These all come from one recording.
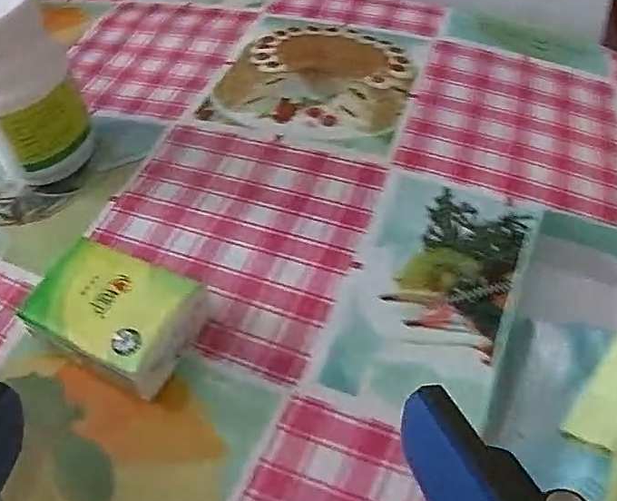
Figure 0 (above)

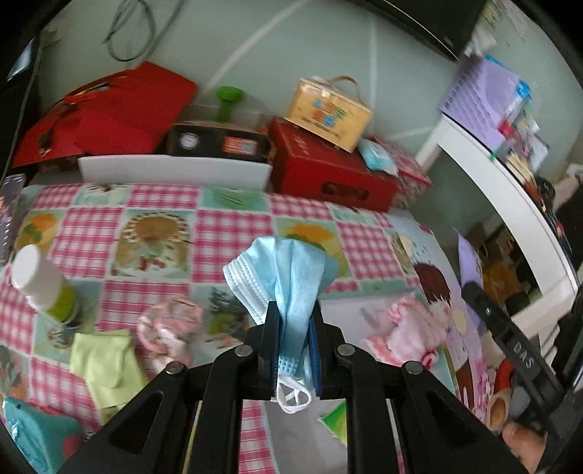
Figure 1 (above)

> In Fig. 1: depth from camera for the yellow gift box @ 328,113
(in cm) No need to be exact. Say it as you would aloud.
forty-nine centimetres
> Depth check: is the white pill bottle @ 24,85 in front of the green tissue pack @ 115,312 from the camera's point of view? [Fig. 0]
no
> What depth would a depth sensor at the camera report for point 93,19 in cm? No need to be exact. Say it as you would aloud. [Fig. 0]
thirty-nine centimetres
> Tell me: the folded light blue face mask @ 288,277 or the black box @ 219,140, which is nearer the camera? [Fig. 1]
the folded light blue face mask
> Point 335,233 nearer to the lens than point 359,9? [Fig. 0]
yes
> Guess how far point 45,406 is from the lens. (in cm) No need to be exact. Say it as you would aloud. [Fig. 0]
twenty centimetres
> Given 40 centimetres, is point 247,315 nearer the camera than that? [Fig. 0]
yes
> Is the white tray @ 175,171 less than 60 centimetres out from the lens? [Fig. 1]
yes
